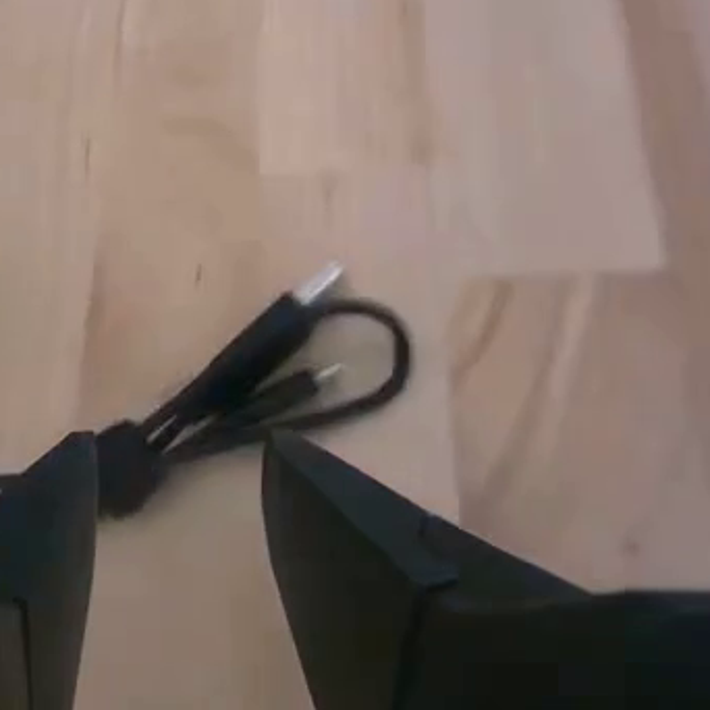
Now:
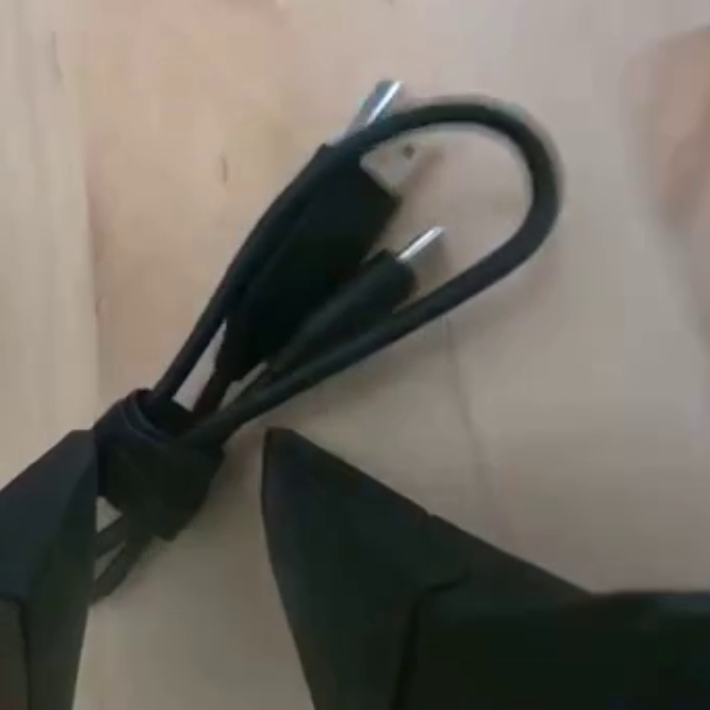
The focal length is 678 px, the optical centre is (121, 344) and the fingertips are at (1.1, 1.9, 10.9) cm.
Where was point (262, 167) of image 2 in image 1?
[226, 281]
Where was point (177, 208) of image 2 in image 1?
[159, 292]
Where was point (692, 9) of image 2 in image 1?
[490, 262]
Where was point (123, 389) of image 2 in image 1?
[109, 417]
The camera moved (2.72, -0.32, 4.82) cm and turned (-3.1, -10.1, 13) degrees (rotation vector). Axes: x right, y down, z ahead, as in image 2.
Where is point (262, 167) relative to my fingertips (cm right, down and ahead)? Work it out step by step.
Same point in image 1: (226, 281)
Lens distortion: small
Without the rotation = (226, 281) rotated by (3.1, 10.1, -13) degrees = (331, 203)
Parallax in x = 331 - 262 = 69 px
Pixels from centre = 331 - 121 = 210 px
Depth = (focal length * move right - pixels from centre * move ahead) / parallax = (678 * 2.72 - 210 * 4.82) / 69 = (1844.16 - 1012.2) / 69 = 831.96 / 69 = 12.1 cm
Right of the camera = (x - centre x) * depth / focal length = (262 - 121) * 12.1 / 678 = 2.5 cm
Down from the camera = (y - centre y) * depth / focal length = (167 - 344) * 12.1 / 678 = -3.2 cm
From the fingertips = (right, down, depth) - fingertips = (2.5, -3.2, 12.1) - (1.1, 1.9, 10.9) = (1.4, -5.1, 1.2) cm
Would closing now pinch that exact spot? no
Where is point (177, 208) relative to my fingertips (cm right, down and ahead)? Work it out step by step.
Same point in image 1: (159, 292)
Lens distortion: small
Without the rotation = (159, 292) rotated by (3.1, 10.1, -13) degrees = (263, 232)
Parallax in x = 263 - 177 = 86 px
Pixels from centre = 263 - 121 = 142 px
Depth = (focal length * move right - pixels from centre * move ahead) / parallax = (678 * 2.72 - 142 * 4.82) / 86 = (1844.16 - 684.44) / 86 = 1159.72 / 86 = 13.5 cm
Right of the camera = (x - centre x) * depth / focal length = (177 - 121) * 13.5 / 678 = 1.1 cm
Down from the camera = (y - centre y) * depth / focal length = (208 - 344) * 13.5 / 678 = -2.7 cm
From the fingertips = (right, down, depth) - fingertips = (1.1, -2.7, 13.5) - (1.1, 1.9, 10.9) = (0.0, -4.6, 2.6) cm
Would closing now pinch that exact spot? no
